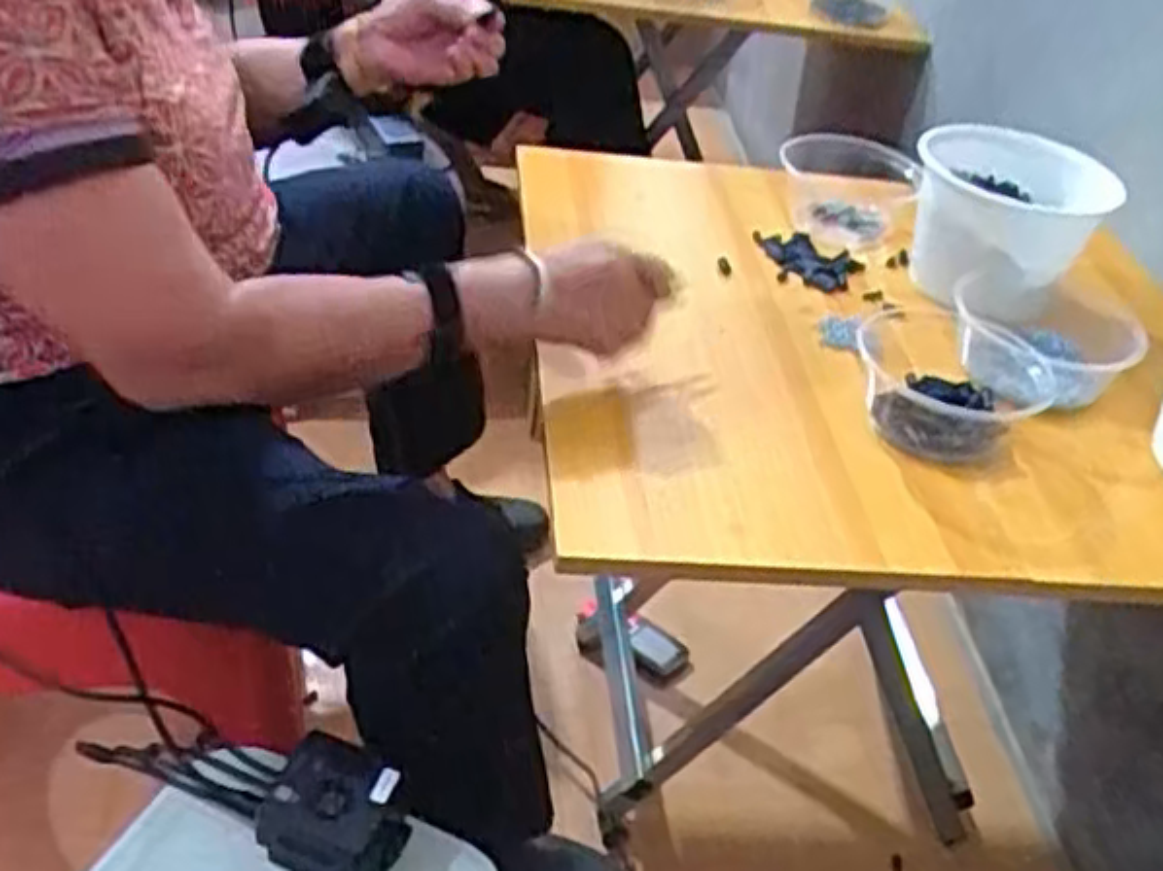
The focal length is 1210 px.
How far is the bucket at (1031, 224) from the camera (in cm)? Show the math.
Edges: (916, 202), (1125, 202)
Physical size: about 18.0 cm
Size in pixels = 1125 - 916 = 209 px
Distance = focal length * physical size / size in pixels = 1210 * 18.0 / 209 = 104.2 cm
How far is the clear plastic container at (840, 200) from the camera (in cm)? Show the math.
Edges: (782, 167), (919, 167)
Physical size: about 12.9 cm
Size in pixels = 919 - 782 = 137 px
Distance = focal length * physical size / size in pixels = 1210 * 12.9 / 137 = 113.9 cm
